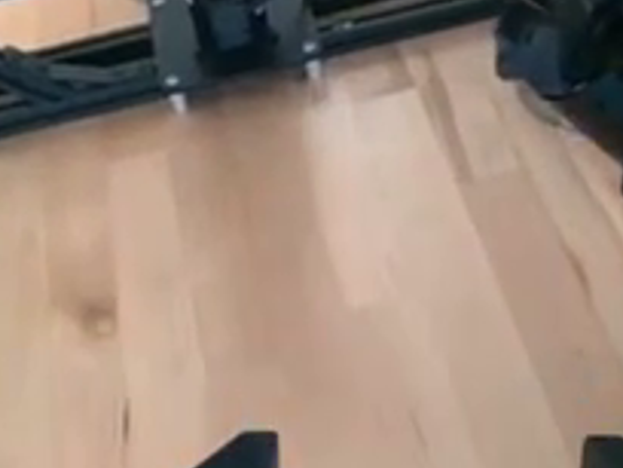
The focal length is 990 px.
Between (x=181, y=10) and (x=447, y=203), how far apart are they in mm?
273

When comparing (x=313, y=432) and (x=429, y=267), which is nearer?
(x=313, y=432)

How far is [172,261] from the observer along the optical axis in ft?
2.172

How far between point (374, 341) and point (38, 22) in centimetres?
45.5

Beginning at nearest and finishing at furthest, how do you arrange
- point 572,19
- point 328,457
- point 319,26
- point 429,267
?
point 572,19 < point 328,457 < point 429,267 < point 319,26

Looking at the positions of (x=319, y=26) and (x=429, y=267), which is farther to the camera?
(x=319, y=26)

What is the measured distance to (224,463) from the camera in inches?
3.74

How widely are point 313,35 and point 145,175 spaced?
0.555 ft

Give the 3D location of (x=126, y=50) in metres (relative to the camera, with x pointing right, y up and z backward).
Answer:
(-0.145, 0.144, -0.802)

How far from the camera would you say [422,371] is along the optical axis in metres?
0.573

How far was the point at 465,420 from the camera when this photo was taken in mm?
546

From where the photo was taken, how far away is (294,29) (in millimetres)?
764

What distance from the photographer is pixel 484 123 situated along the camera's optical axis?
2.324ft

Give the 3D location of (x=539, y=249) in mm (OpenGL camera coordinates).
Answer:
(144, -10, -623)

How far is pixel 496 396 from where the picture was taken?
55.4 cm

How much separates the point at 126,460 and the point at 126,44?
36.9cm

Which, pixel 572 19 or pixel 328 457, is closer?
pixel 572 19

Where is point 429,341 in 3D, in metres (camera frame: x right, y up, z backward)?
(0.071, -0.064, -0.587)

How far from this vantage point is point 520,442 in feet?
1.743

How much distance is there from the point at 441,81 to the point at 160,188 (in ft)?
0.728

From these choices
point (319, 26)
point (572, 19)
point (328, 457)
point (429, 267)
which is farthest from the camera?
point (319, 26)

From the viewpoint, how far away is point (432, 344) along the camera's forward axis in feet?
1.920

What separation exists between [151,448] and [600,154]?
0.353 meters
